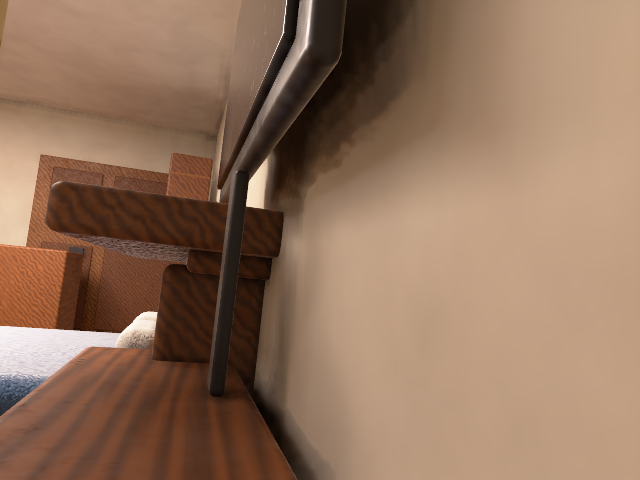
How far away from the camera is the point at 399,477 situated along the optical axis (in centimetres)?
46.8

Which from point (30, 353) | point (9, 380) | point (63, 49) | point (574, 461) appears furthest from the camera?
point (63, 49)

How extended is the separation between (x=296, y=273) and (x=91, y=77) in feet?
14.308

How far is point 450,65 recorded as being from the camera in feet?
1.542

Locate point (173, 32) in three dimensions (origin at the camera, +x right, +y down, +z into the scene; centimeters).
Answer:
(-107.8, -152.7, 346.1)

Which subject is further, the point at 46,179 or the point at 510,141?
the point at 46,179

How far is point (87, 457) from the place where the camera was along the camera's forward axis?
0.581m

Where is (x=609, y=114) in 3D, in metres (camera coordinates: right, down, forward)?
(0.172, -0.075, 0.280)

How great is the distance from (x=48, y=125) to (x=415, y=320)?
19.824 ft

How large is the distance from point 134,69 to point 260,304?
362.7cm

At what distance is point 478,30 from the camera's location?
0.429 meters

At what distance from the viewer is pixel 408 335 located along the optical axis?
48.5 cm

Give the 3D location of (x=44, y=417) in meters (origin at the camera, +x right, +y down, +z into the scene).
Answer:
(-0.417, 0.268, 0.712)

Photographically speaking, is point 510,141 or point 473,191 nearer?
point 510,141

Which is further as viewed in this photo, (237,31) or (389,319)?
(237,31)

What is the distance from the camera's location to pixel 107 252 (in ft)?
17.684

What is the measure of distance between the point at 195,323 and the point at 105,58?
11.759ft

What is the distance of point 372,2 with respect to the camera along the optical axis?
727 mm

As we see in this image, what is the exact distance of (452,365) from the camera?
1.324 feet

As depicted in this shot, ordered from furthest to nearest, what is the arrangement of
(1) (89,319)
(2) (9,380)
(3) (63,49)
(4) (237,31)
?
(1) (89,319), (3) (63,49), (2) (9,380), (4) (237,31)

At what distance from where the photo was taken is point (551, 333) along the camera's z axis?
0.302 m

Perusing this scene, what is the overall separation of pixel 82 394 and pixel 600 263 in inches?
34.44

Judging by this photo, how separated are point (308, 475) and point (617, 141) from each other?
66.8 centimetres
